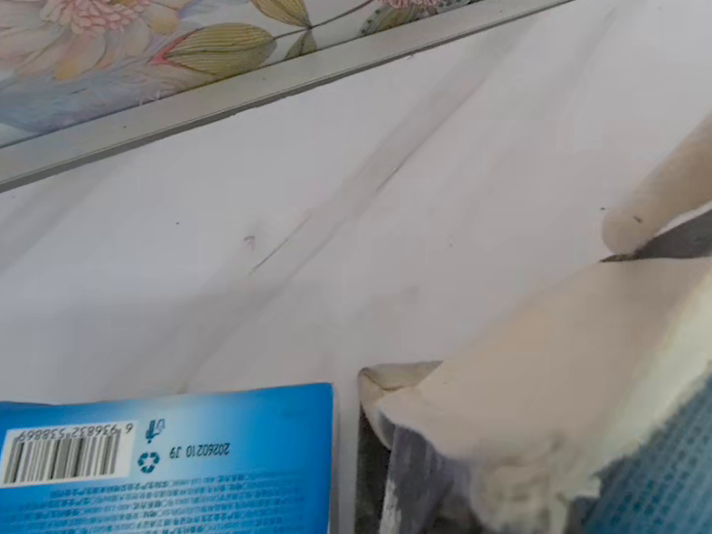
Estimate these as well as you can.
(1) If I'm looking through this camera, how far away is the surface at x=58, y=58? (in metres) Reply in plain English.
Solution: The estimated depth of the surface at x=58, y=58 from the camera is 0.378 m.
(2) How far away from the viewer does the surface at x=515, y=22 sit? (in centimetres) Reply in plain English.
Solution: The camera sees the surface at x=515, y=22 at a depth of 41.6 cm.
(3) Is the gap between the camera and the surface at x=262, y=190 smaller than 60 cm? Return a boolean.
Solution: True
